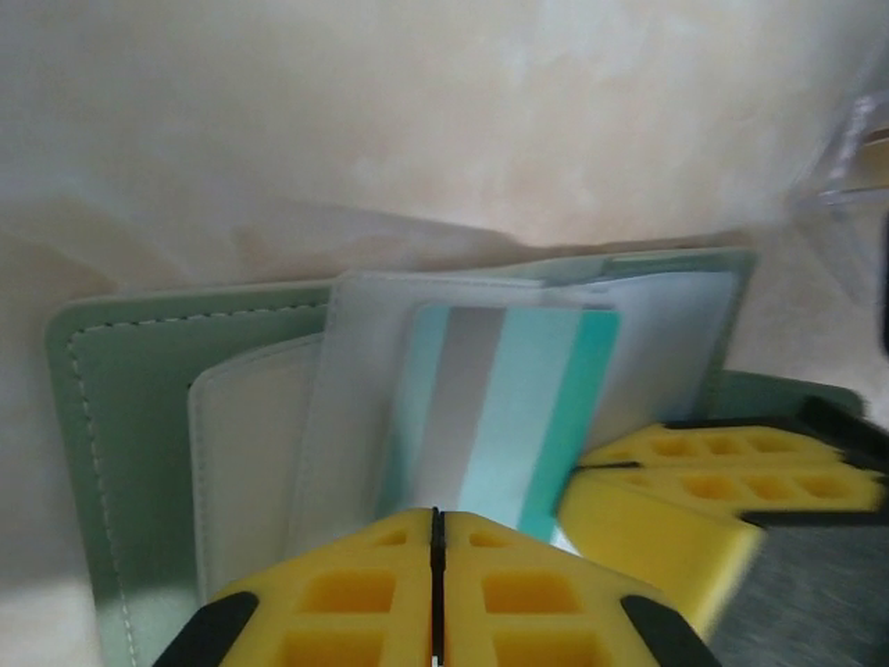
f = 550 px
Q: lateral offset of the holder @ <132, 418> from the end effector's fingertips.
left by 4.3 cm
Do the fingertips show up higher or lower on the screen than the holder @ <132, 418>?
lower
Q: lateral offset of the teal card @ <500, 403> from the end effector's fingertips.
right by 1.2 cm
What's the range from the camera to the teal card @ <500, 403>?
10.8 cm
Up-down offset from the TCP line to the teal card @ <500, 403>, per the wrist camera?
up by 1.3 cm
